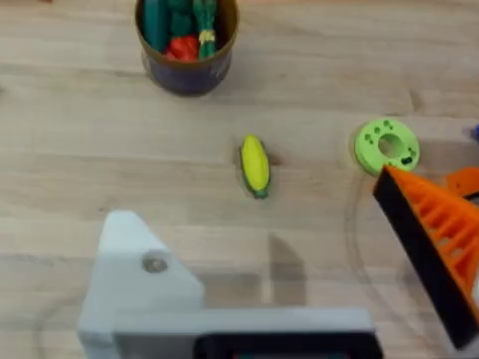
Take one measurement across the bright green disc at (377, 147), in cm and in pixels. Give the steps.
True size ≈ 9.8 cm
Opposite edges: (352, 151), (417, 141)
Size in pixels = √((417 − 352)² + (151 − 141)²) = 66 px
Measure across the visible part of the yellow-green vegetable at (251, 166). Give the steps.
True size ≈ 4.0 cm
Opposite edges: (240, 166), (269, 166)
Size in pixels = 269 − 240 = 29 px
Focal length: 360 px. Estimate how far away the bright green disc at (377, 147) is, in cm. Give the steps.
Depth = focal length × true size / size in pixels = 360 × 9.8 / 66 = 53.5 cm
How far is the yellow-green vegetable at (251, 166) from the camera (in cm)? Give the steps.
Depth = focal length × true size / size in pixels = 360 × 4.0 / 29 = 49.7 cm
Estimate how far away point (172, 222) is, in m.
0.516
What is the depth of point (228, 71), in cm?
63.7
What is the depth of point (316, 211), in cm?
53.7
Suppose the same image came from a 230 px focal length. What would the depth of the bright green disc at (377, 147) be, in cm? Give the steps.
Depth = focal length × true size / size in pixels = 230 × 9.8 / 66 = 34.2 cm
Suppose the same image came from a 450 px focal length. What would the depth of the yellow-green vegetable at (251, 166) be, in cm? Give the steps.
Depth = focal length × true size / size in pixels = 450 × 4.0 / 29 = 62.1 cm
